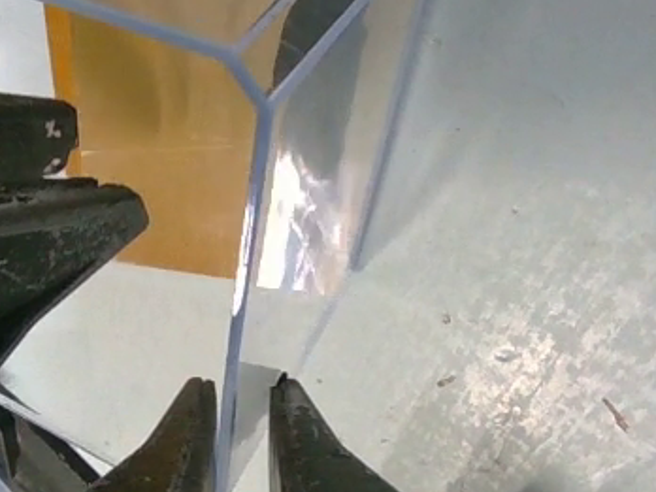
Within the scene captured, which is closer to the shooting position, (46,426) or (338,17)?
(338,17)

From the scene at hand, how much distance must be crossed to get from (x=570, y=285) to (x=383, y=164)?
0.041 m

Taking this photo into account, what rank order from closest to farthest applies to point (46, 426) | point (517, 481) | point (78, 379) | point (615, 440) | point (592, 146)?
point (592, 146) → point (615, 440) → point (517, 481) → point (78, 379) → point (46, 426)

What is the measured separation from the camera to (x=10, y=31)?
0.220 m

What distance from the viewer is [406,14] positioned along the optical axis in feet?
0.446

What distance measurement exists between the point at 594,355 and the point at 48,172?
106 mm

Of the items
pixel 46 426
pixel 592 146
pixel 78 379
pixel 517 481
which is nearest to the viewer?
pixel 592 146

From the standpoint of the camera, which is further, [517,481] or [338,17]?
[517,481]

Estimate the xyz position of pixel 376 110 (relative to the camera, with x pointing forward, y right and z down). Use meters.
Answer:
(0.150, 0.008, -0.024)

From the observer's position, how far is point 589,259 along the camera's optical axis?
139 mm

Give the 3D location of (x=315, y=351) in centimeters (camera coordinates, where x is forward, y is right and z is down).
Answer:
(20.3, -0.4, 2.7)

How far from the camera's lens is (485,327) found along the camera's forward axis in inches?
6.41

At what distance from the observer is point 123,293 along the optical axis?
0.257 metres

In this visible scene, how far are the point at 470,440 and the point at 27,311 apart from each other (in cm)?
10.1

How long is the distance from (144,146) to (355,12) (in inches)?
1.93

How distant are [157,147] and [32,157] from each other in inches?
0.91

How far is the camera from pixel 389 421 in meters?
0.199

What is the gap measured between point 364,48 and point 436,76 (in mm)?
13

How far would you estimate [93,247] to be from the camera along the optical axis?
0.136 metres

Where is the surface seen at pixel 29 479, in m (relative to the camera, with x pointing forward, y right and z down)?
(0.442, -0.171, 0.134)

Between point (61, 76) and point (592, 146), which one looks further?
point (61, 76)

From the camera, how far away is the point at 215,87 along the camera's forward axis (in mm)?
140

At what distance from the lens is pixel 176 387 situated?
0.265 m
